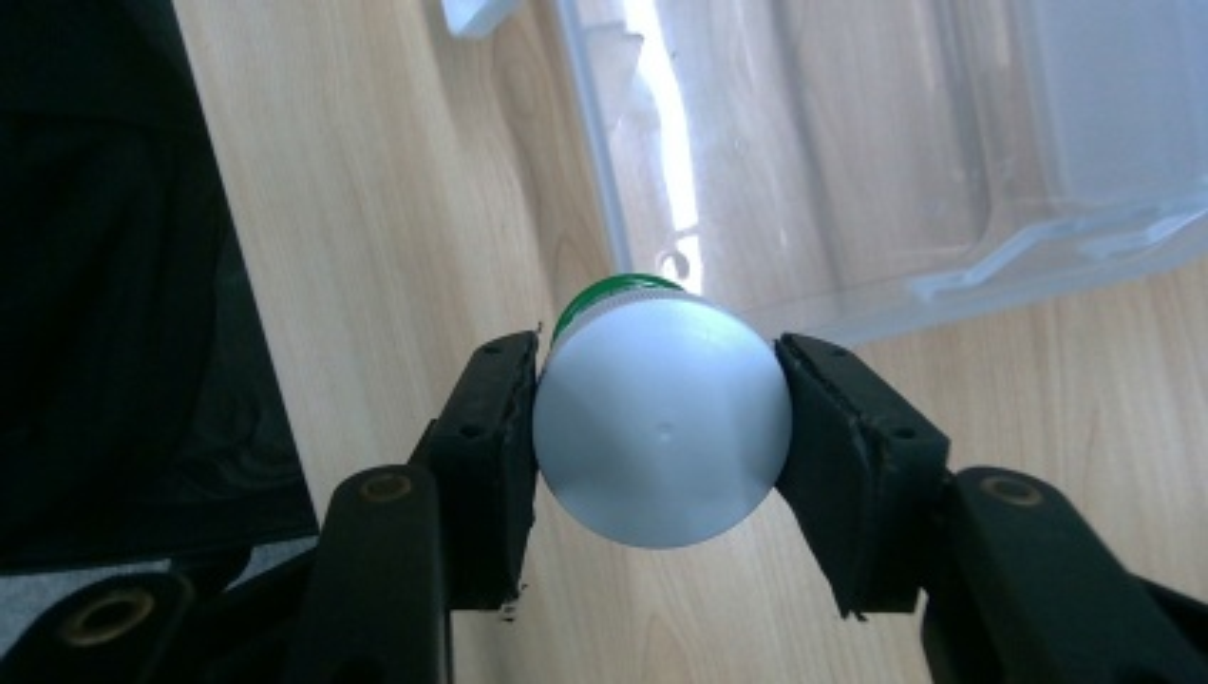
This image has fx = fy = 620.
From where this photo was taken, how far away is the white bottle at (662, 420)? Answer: Seen from the camera, the white bottle at (662, 420) lies at a depth of 8.9 cm.
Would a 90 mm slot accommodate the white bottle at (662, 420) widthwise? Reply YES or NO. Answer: YES.
